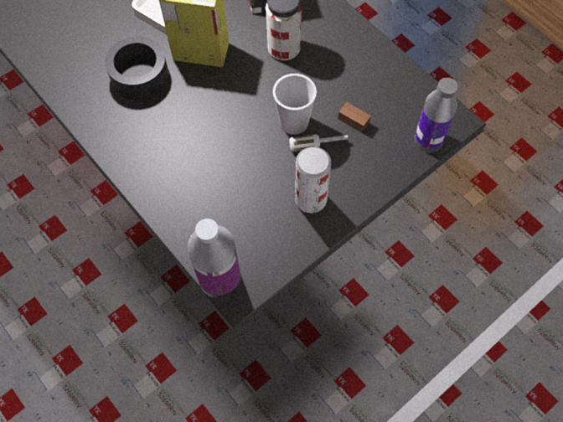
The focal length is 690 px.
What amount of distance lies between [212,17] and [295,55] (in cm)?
18.9

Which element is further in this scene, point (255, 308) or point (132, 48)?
point (132, 48)

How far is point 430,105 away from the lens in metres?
1.089

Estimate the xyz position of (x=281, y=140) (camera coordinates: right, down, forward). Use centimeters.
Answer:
(-0.1, -12.4, 120.4)

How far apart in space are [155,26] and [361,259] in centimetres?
94.0

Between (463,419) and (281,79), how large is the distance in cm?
109.2

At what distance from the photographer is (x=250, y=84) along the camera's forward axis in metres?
1.255

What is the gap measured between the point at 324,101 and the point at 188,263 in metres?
0.384

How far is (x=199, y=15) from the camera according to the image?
45.32 inches

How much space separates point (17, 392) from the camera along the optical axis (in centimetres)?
181.5

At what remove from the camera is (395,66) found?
4.165ft

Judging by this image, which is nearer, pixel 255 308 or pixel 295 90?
pixel 255 308

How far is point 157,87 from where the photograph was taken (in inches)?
48.59

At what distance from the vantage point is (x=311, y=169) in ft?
3.369

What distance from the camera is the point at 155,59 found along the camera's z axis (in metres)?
1.261

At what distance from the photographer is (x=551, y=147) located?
2.113 meters

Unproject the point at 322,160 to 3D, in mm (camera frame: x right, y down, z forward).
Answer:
(61, -76, 1033)

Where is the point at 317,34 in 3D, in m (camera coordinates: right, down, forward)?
(0.069, -0.334, 1.302)

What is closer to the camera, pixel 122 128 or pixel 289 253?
pixel 289 253

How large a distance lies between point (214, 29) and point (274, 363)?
3.218 ft

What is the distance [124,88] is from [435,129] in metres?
0.542
